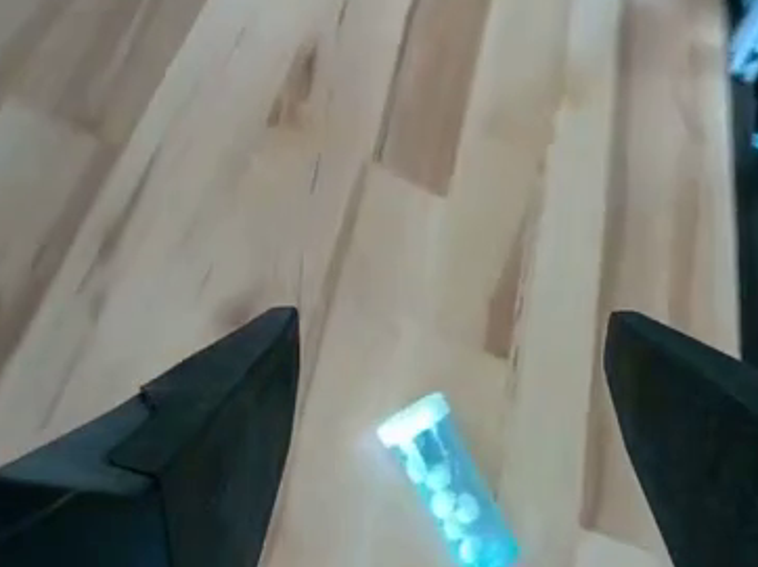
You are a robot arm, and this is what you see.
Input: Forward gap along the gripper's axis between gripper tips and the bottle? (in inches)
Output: 4.0
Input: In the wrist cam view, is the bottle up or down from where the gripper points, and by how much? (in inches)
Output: down by 4.6
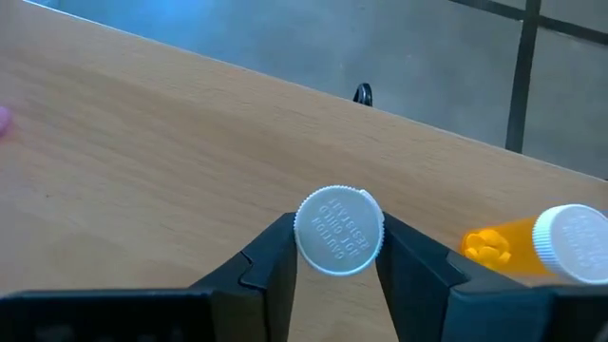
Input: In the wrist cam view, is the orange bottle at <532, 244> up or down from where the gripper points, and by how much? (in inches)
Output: down by 0.3
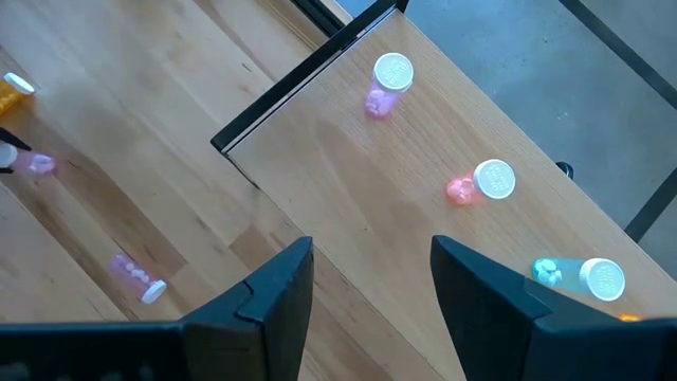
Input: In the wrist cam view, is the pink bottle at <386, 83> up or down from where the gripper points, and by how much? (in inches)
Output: up by 1.7
